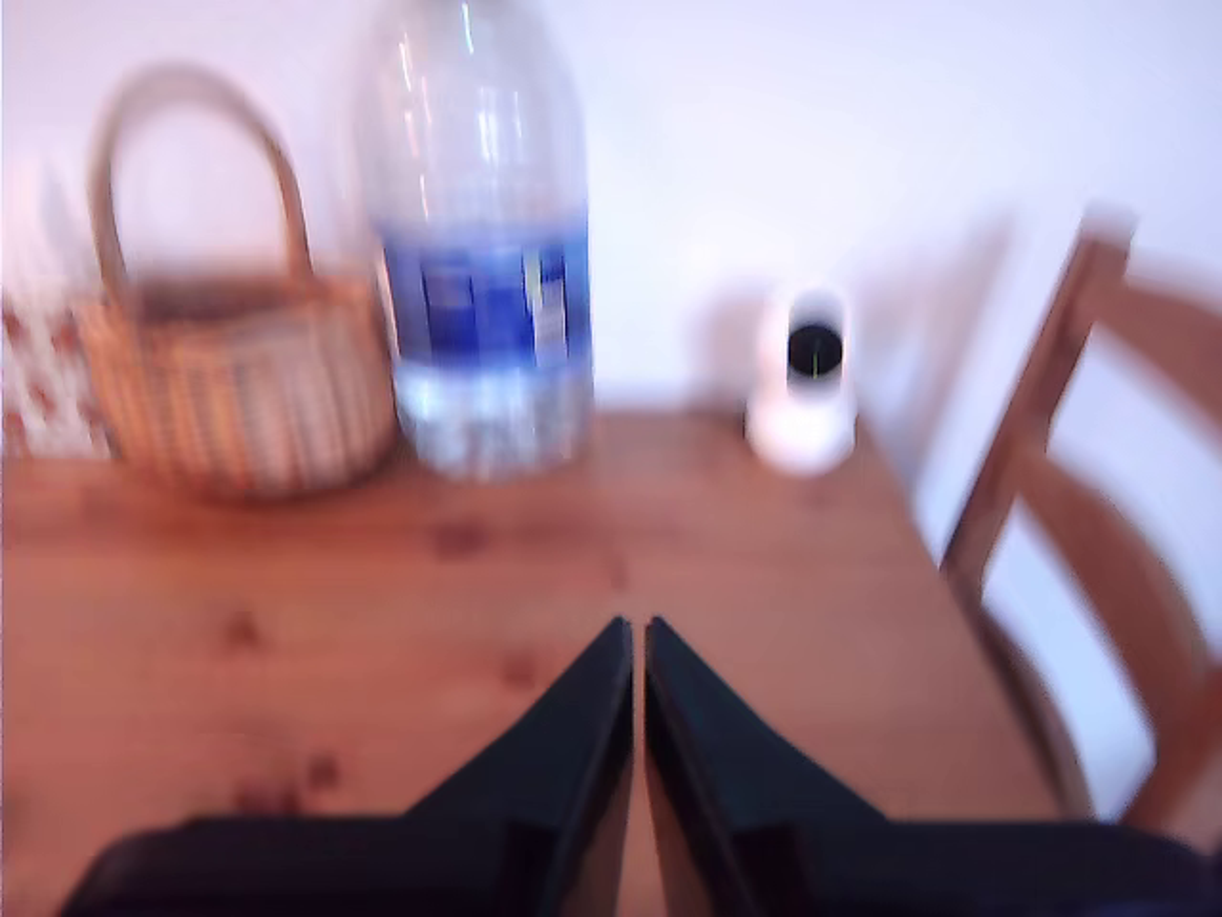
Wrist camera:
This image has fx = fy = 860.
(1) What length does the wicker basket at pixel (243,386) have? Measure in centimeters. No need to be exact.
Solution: 34
